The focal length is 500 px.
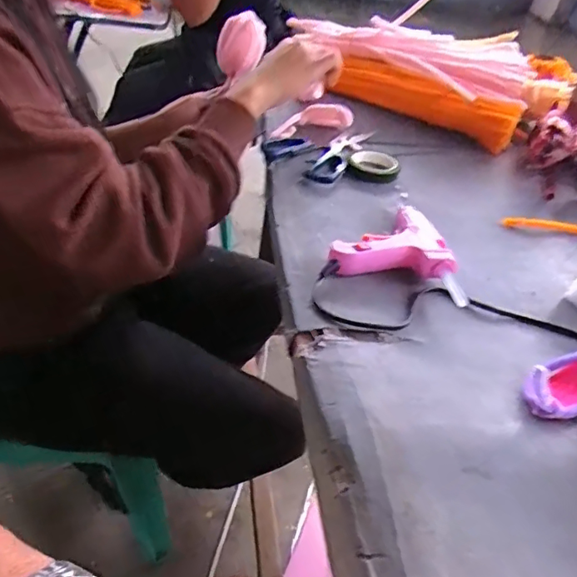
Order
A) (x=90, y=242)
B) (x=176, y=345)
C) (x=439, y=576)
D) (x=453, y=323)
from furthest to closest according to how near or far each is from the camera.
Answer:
(x=176, y=345) → (x=90, y=242) → (x=453, y=323) → (x=439, y=576)

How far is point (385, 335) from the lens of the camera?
1.288ft

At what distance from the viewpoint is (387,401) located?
12.79 inches

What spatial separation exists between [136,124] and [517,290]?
54.4 cm

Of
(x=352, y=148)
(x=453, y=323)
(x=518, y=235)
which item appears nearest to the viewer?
(x=453, y=323)

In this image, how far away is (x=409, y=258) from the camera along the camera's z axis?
0.449 meters

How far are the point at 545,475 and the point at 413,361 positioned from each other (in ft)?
0.356

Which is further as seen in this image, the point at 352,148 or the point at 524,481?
the point at 352,148

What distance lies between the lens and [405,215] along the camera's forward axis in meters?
0.495

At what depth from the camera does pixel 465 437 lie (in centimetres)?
31.1

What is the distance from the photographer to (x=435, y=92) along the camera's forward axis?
2.250 feet

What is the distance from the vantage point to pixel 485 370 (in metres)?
0.374

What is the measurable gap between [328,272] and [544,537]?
239 millimetres

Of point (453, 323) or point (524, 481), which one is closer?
point (524, 481)

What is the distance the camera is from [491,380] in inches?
14.35

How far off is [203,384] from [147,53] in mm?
1297

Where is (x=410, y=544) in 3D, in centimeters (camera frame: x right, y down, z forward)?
(6.0, 12.8, 24.7)

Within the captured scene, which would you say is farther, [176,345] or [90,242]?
[176,345]

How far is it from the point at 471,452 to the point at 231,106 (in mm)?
447

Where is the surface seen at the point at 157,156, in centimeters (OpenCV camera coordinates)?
(-13.8, -13.6, 52.7)

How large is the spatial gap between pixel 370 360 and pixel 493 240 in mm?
250

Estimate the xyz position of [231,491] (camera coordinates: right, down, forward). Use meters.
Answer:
(-0.115, 0.411, 0.979)

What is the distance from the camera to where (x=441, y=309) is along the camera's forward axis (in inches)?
16.86
